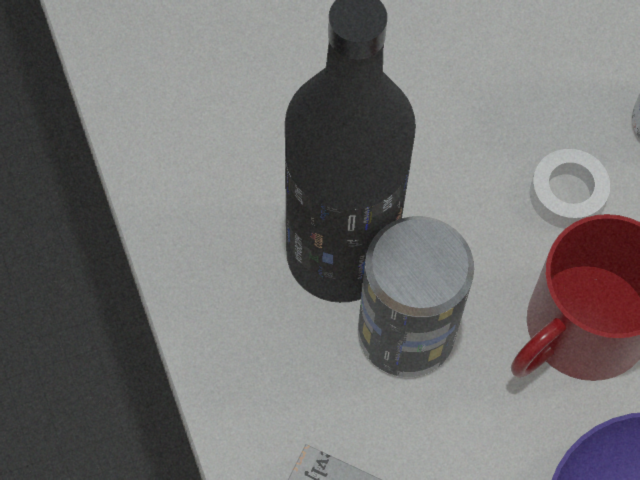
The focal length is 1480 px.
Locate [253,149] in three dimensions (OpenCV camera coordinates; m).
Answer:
(-0.047, -0.065, 1.057)

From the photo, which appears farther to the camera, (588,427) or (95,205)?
(95,205)

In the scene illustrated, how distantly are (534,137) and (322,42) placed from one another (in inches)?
6.74

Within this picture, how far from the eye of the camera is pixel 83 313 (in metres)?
1.821

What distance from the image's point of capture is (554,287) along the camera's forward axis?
1.013 meters

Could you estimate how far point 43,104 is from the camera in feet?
6.357

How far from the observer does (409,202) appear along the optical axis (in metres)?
1.042

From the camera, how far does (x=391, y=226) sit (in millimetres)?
901

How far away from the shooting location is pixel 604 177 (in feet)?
3.382

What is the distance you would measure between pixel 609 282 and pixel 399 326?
189 millimetres

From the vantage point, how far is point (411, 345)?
3.042 ft

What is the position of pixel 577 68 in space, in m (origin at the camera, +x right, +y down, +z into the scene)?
(0.189, -0.126, 1.088)

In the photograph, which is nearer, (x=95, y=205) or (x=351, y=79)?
(x=351, y=79)

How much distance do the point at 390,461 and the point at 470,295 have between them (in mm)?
130

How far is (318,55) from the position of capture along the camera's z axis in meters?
1.089

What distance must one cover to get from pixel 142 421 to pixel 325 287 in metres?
0.827

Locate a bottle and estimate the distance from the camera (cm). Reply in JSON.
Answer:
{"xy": [345, 155], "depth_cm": 82.6}
